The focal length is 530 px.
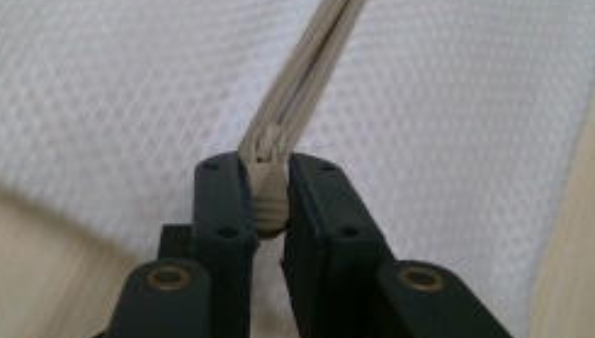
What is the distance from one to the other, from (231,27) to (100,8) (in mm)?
38

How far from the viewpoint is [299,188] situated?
0.324 ft

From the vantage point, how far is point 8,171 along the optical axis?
12.4 centimetres

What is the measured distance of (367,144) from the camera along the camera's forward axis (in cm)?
15.5

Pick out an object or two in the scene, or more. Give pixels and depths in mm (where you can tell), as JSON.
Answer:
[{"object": "zipper slider", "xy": [268, 151]}, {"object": "zipper tape", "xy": [333, 18], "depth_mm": 165}]

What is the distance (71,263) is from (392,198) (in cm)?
8.8

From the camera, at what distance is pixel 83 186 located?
5.04 inches

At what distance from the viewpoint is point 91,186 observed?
0.421 feet

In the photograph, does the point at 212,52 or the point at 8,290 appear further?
the point at 212,52

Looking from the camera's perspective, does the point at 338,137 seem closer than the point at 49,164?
No

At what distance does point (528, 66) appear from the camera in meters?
0.19

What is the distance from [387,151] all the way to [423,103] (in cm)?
2.2

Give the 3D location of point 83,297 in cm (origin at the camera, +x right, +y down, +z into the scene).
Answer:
(-5.1, 3.1, 12.0)

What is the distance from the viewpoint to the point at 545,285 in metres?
0.16

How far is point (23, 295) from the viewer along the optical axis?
4.56 inches

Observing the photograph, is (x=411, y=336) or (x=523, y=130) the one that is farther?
(x=523, y=130)

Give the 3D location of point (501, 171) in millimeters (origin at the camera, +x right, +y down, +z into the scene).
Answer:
(60, 1, 167)

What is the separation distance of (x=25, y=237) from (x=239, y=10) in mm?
89
